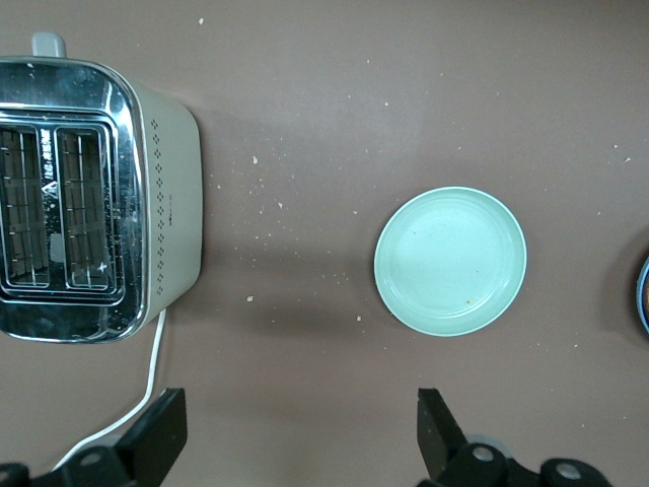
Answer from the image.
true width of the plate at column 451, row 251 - 199 mm
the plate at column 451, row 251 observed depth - 523 mm
